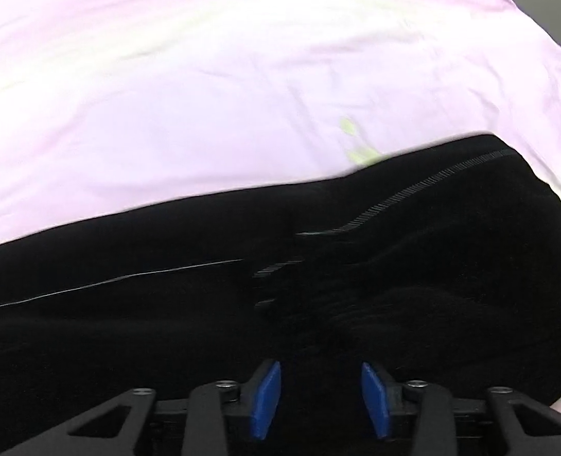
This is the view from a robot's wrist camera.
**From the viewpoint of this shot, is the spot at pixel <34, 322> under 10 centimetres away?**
no

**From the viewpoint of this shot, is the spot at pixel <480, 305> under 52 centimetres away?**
yes

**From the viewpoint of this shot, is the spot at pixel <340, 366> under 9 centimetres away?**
no

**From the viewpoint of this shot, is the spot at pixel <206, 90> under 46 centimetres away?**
yes

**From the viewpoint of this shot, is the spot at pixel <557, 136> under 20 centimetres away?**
no

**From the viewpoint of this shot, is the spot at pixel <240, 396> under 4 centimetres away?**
no

